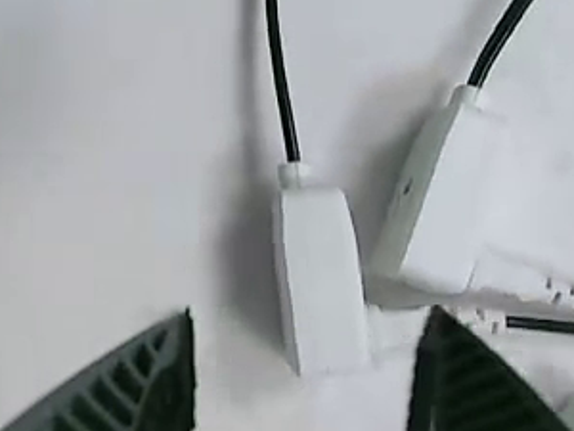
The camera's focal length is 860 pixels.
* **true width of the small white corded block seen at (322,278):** 0.02 meters
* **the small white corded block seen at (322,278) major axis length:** 0.05 meters
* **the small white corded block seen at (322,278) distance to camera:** 0.22 meters
